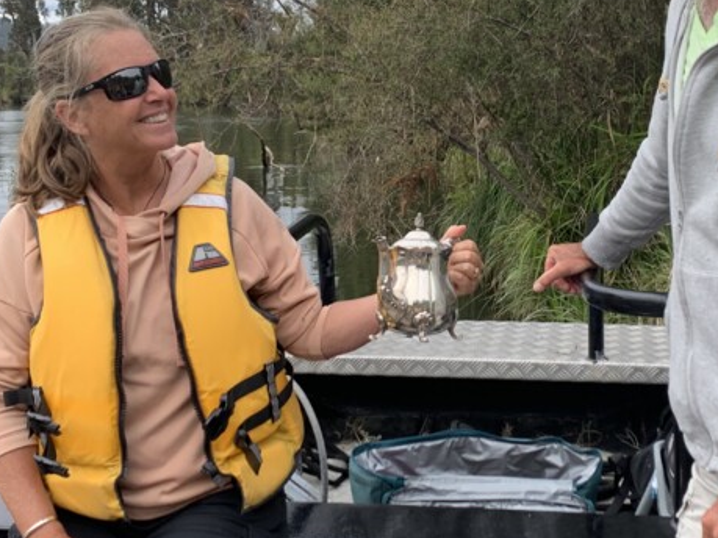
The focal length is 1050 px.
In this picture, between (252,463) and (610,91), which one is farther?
(610,91)

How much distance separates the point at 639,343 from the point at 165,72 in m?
1.78

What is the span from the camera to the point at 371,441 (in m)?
3.04

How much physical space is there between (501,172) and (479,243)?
68 centimetres

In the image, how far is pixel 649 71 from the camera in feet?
22.7

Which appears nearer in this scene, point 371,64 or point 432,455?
point 432,455

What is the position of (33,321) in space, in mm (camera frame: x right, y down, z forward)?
(-578, 93, 1928)

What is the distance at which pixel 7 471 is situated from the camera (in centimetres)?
190

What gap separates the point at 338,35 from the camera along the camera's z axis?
33.0ft

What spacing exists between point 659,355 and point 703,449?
1.68m

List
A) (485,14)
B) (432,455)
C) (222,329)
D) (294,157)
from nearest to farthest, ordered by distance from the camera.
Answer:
(222,329) → (432,455) → (485,14) → (294,157)

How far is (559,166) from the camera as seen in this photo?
764 cm

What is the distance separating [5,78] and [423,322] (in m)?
71.8

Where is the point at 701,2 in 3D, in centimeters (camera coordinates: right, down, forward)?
(46, -36, 138)

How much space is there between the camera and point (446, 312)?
1993mm

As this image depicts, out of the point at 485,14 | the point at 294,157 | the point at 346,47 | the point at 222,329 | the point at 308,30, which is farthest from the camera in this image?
the point at 294,157

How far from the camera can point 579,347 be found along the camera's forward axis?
123 inches

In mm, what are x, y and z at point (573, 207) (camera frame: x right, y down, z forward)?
(1551, -447, 7486)

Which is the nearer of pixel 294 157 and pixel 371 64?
pixel 371 64

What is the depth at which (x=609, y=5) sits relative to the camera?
265 inches

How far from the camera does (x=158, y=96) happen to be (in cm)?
197

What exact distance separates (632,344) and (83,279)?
1.81 meters

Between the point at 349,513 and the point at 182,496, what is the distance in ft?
1.20
